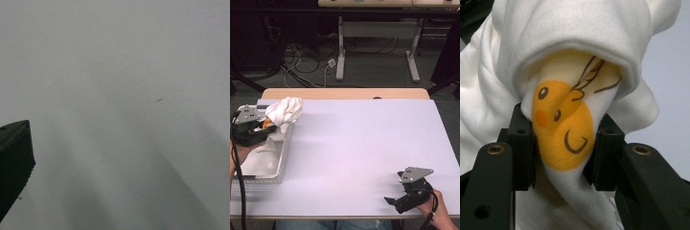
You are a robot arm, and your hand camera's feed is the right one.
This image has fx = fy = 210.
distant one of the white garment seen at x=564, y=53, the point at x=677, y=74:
The point at x=677, y=74.
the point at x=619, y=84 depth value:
85 millimeters.
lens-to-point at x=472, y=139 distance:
137 millimeters.
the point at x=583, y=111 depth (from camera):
80 millimeters.
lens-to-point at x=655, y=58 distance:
357 millimeters.
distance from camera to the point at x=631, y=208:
75 millimeters.
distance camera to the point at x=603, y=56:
72 millimeters.
